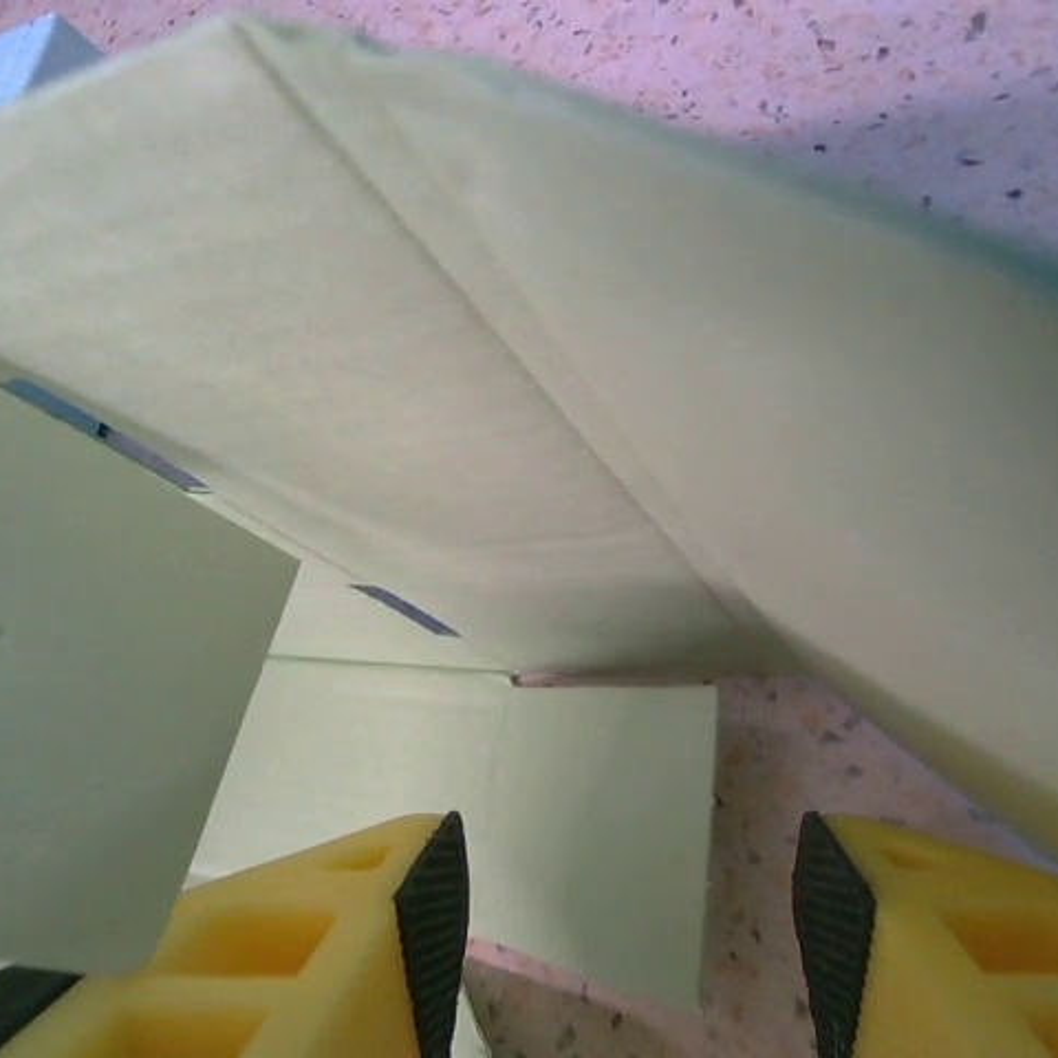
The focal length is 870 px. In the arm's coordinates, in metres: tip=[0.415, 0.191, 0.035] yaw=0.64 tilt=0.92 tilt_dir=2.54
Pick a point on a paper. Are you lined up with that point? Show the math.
Paper: pixel (93, 618)
Where the gripper would land if lowered vertically: (697, 863)
Error right in the image ≈ -0.021 m
Error up in the image ≈ 0.016 m
Image right, in the arm's axes = (cos(yaw), sin(yaw)) = (cos(0.64), sin(0.64)) = (0.802, 0.597)
Image up, in the arm's axes = (-sin(yaw), cos(yaw)) = (-0.597, 0.802)
Move = error right × image right + error up × image up = -0.021 × (0.802, 0.597) + 0.016 × (-0.597, 0.802) = (-0.026, 0.000) m
Target = tip + move = (0.415, 0.191) + (-0.026, 0.000) = (0.389, 0.191) m
Length of the move = √((-0.026)² + 0.000²) = 0.026 m
Lined up (within 0.02 m)? 0.026 ≥ 0.02, so no
